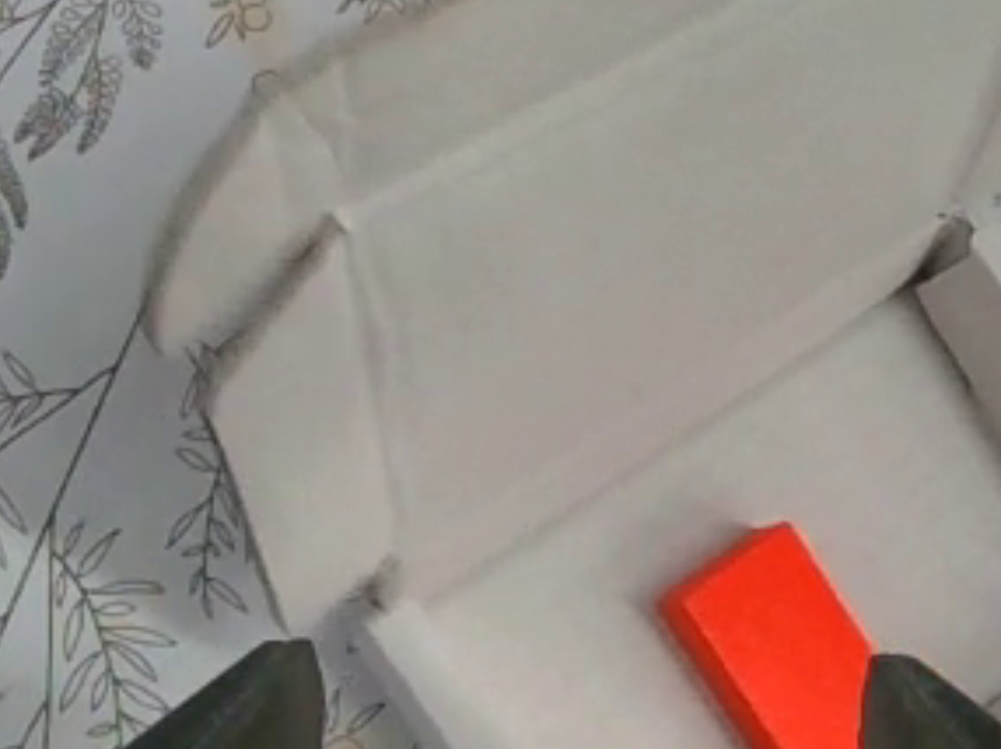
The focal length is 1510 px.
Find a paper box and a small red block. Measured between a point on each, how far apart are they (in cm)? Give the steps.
Paper box: at (607, 306), depth ≈ 22.3 cm
Small red block: at (761, 628), depth ≈ 25.8 cm
Gap across the image ≈ 5.7 cm
Depth gap = 25.8 - 22.3 = 3.5 cm
Total distance = √(gap across the image² + depth gap²) = √(5.7² + 3.5²) = 6.7 cm
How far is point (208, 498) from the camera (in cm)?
24.5
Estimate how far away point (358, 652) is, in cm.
24.4
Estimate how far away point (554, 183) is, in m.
0.191
